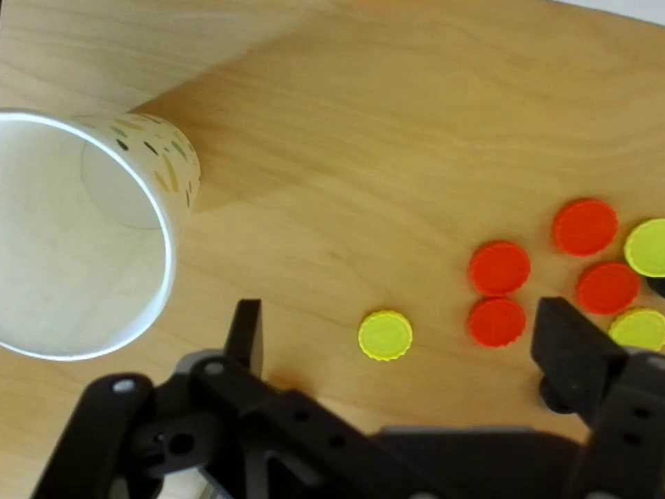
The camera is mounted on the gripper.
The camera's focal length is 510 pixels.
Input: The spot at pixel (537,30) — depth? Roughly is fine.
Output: 25 cm
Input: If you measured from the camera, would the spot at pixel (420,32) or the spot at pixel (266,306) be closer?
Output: the spot at pixel (420,32)
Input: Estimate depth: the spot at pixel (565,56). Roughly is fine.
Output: 25 cm
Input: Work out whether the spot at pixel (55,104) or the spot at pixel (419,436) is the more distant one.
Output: the spot at pixel (55,104)
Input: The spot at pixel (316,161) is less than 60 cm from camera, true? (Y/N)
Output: Y
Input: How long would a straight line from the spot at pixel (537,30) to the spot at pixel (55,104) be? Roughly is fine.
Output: 24 cm
